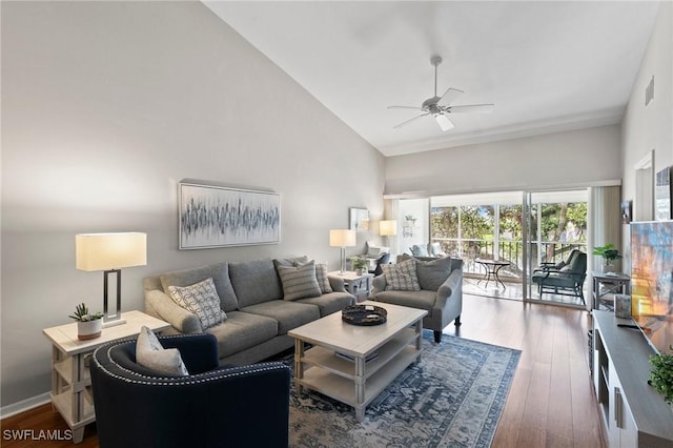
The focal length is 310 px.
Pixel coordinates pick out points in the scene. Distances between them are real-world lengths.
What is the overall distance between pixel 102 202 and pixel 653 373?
12.4 feet

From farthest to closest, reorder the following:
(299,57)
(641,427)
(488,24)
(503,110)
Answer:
(503,110) > (299,57) > (488,24) > (641,427)

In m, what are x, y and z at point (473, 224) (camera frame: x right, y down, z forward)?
(3.40, 0.01, 7.78)

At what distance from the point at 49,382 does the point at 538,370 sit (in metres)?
4.17

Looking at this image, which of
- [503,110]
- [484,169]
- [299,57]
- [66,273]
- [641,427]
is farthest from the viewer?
[484,169]

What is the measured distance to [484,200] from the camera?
752 cm

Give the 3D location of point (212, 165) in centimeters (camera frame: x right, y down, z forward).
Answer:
(-144, -68, 364)

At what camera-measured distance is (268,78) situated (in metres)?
4.26

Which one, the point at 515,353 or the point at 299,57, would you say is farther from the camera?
the point at 299,57

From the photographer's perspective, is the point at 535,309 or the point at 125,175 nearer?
the point at 125,175

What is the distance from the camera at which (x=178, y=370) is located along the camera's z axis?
1.43 meters

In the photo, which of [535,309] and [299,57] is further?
[535,309]

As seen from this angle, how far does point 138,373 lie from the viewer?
51.1 inches

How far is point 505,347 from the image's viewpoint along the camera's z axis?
3.43 meters

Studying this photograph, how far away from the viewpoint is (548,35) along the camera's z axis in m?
3.10

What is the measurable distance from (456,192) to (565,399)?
4.23m

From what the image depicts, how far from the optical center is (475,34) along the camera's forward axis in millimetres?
3189

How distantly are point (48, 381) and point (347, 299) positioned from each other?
9.29ft

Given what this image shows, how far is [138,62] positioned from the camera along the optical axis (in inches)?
116

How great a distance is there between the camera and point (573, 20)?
2.90m

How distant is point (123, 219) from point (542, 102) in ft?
17.7

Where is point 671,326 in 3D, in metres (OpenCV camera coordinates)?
(1.74, 0.53, 1.63)

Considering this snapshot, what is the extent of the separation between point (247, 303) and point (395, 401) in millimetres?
1864
